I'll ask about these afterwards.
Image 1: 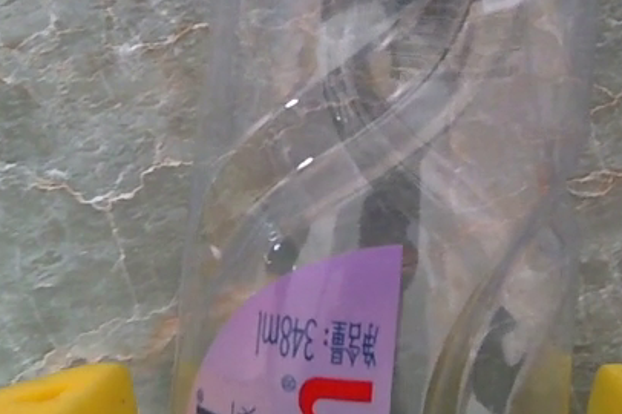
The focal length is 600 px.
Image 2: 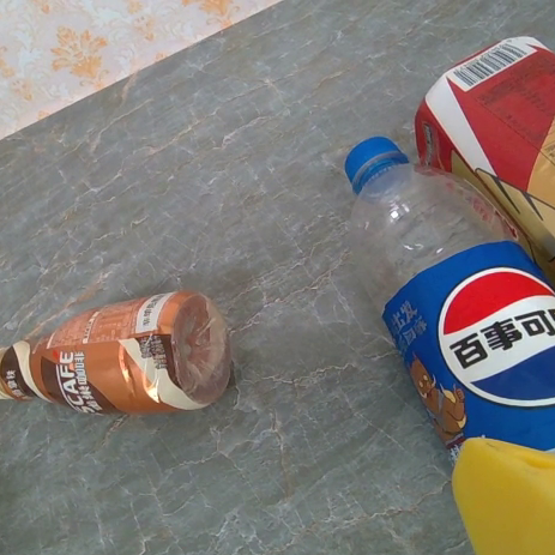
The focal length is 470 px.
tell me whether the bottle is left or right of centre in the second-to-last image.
right

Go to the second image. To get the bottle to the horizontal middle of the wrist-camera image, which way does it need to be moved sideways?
left

